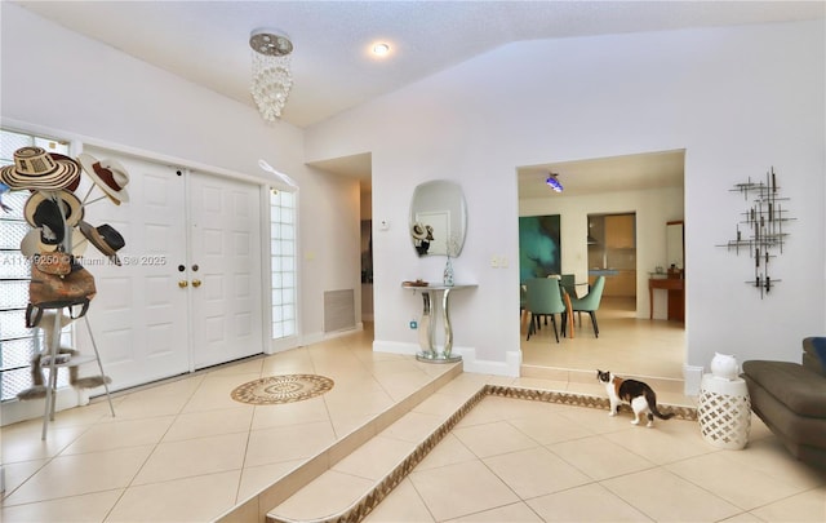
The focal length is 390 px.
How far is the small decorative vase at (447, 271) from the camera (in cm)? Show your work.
Edge pixels: (448, 256), (448, 286)
True span ≈ 31.0 cm
Span in pixels = 286 - 256 = 30 px
Depth = focal length * true span / span in pixels = 390 * 31.0 / 30 = 403.0 cm
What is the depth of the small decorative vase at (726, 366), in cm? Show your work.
Edge pixels: (710, 366), (739, 366)
True span ≈ 18.9 cm
Span in pixels = 739 - 710 = 29 px
Depth = focal length * true span / span in pixels = 390 * 18.9 / 29 = 254.2 cm
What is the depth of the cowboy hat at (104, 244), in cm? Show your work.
Edge pixels: (78, 226), (121, 262)
True span ≈ 36.3 cm
Span in pixels = sqrt((121 - 78)^2 + (262 - 226)^2) = 56 px
Depth = focal length * true span / span in pixels = 390 * 36.3 / 56 = 252.8 cm
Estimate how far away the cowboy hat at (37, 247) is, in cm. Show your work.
Edge pixels: (20, 243), (88, 243)
True span ≈ 39.6 cm
Span in pixels = 88 - 20 = 68 px
Depth = focal length * true span / span in pixels = 390 * 39.6 / 68 = 227.1 cm
